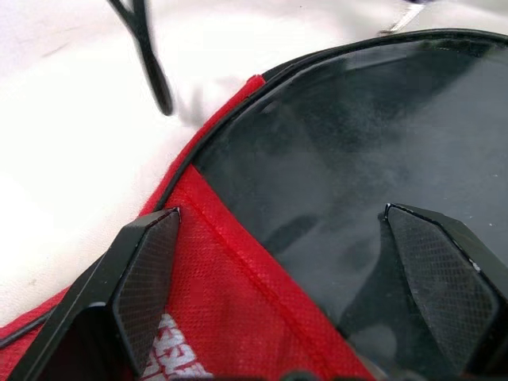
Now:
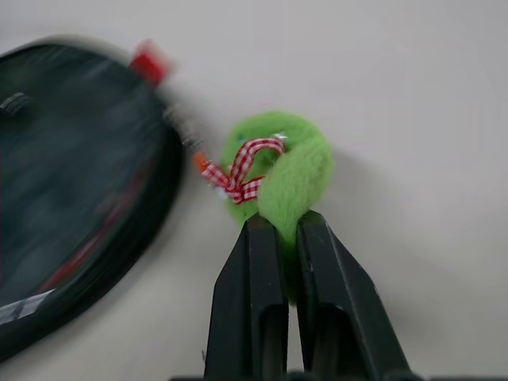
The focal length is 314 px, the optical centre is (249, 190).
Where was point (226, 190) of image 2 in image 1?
out of view
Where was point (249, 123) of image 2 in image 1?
out of view
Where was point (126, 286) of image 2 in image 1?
out of view
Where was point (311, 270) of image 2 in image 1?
on the gripper
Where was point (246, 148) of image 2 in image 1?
out of view
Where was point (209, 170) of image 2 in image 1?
out of view
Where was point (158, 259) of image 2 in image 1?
out of view
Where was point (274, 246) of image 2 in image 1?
on the gripper
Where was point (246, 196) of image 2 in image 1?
out of view
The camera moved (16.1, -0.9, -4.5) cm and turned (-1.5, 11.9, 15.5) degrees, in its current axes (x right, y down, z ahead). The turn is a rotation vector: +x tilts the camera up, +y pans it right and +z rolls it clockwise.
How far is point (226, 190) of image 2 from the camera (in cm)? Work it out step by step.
Same point in image 1: out of view, so can't triangulate
Depth ≈ 10.8 cm
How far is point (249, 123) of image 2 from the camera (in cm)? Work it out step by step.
Same point in image 1: out of view, so can't triangulate
Depth ≈ 11.6 cm
